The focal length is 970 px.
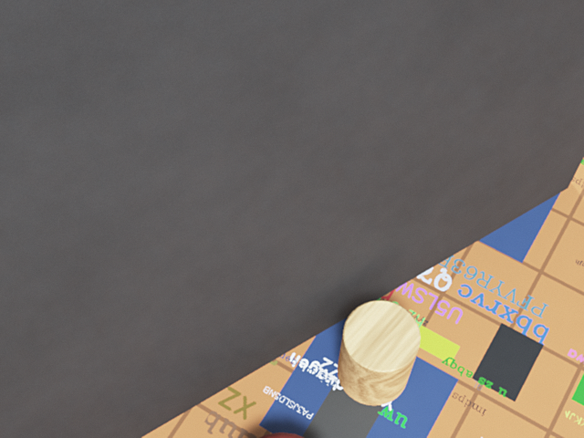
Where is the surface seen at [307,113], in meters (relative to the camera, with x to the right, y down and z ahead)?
(0.006, -0.040, 0.368)

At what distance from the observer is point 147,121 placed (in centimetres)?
31.4

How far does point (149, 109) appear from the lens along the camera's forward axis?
310 millimetres

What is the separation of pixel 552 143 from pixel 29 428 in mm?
320

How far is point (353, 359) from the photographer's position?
1.687ft

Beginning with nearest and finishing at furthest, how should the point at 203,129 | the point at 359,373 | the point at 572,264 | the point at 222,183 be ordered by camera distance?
the point at 203,129 < the point at 222,183 < the point at 359,373 < the point at 572,264

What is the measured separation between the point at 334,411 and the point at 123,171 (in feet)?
0.89

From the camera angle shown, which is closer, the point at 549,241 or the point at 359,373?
the point at 359,373

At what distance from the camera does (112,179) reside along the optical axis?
1.079 ft

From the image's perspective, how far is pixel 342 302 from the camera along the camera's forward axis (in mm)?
559

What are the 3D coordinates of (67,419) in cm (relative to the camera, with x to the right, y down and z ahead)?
(-10.8, 9.7, 46.7)

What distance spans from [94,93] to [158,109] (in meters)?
0.03

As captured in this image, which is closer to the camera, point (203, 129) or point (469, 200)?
point (203, 129)

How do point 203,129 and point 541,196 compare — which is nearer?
point 203,129

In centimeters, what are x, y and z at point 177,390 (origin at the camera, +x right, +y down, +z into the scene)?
(-6.1, 9.2, 51.9)

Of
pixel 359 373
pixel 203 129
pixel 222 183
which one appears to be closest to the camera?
pixel 203 129

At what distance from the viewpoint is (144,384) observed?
48.7cm

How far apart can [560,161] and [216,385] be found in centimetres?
24.4

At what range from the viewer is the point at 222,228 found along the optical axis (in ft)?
1.32

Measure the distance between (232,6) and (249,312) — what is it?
22.8 cm

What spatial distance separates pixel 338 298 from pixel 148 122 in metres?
0.26

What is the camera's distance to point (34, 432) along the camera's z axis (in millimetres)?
457

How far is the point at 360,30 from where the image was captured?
344 millimetres
